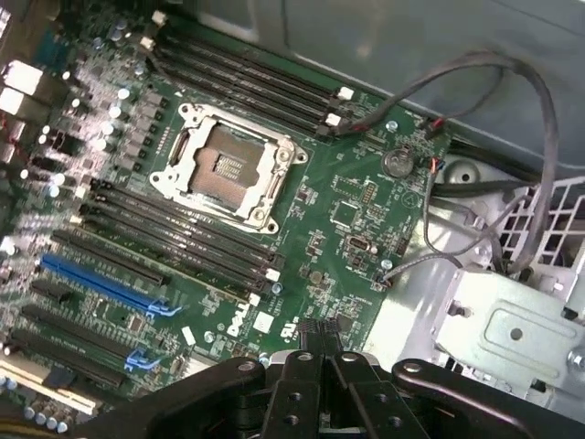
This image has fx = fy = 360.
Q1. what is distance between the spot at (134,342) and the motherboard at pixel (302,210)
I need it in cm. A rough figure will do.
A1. 16 cm

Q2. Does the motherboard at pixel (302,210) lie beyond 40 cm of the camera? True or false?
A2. false

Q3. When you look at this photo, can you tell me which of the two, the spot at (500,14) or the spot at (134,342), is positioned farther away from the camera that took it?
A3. the spot at (134,342)

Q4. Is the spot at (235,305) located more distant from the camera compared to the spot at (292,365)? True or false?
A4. true

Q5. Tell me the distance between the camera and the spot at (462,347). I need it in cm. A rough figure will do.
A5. 18 cm

